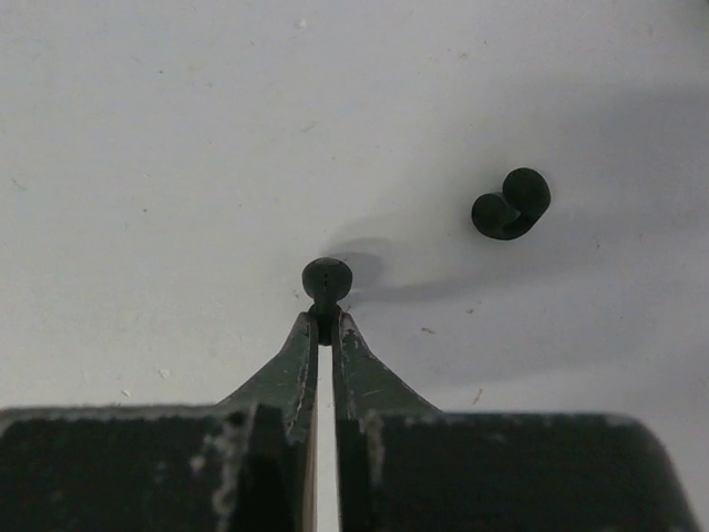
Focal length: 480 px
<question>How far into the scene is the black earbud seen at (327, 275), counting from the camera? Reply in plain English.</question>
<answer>It's 14.8 centimetres away.</answer>
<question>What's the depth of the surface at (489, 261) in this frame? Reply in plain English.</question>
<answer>It's roughly 17.6 centimetres from the lens.</answer>
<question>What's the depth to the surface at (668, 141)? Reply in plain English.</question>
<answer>Somewhere near 18.7 centimetres.</answer>
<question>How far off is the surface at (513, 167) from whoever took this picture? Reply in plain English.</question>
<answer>17.0 centimetres, roughly.</answer>
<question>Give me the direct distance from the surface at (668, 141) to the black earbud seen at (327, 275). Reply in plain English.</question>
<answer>Somewhere around 14.3 centimetres.</answer>
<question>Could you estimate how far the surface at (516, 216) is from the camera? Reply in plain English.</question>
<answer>It's 16.7 centimetres away.</answer>
